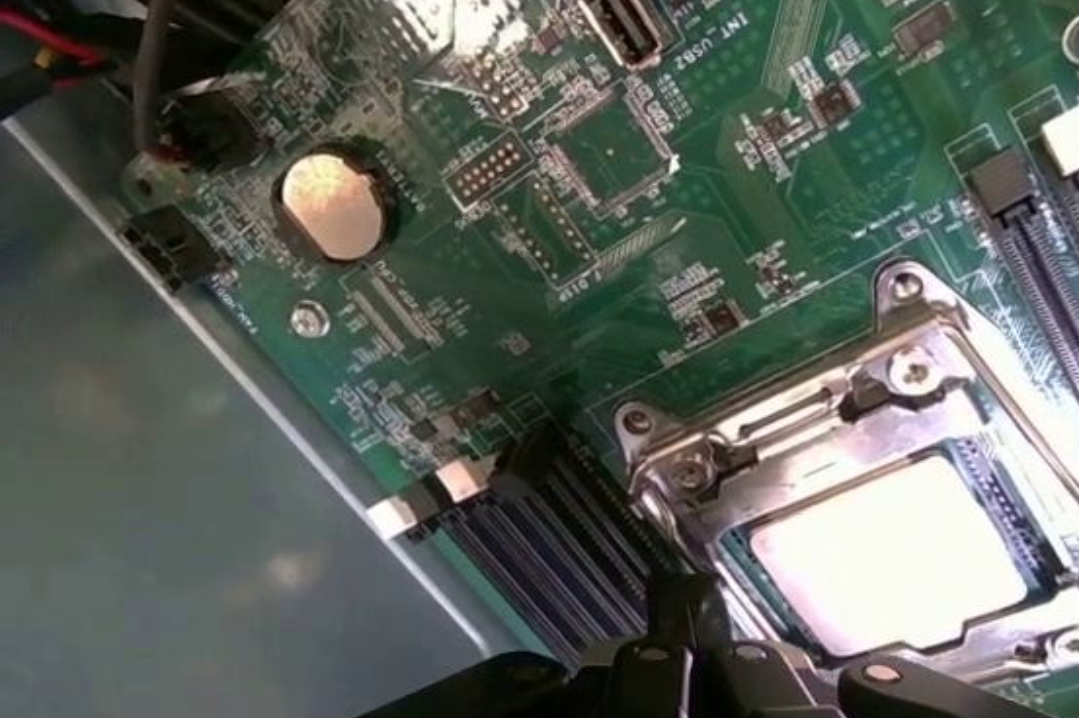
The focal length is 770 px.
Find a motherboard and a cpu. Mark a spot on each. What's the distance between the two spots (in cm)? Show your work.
Motherboard: pixel (644, 137), depth ≈ 12.9 cm
Cpu: pixel (900, 557), depth ≈ 14.7 cm
Gap in the image plane ≈ 9.0 cm
Depth gap = 14.7 - 12.9 = 1.8 cm
Total distance = √(gap in the image plane² + depth gap²) = √(9.0² + 1.8²) = 9.2 cm
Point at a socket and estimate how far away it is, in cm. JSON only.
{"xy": [771, 449], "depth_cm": 14.4}
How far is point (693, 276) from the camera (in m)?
0.14
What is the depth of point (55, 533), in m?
0.13
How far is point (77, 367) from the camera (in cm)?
13.6
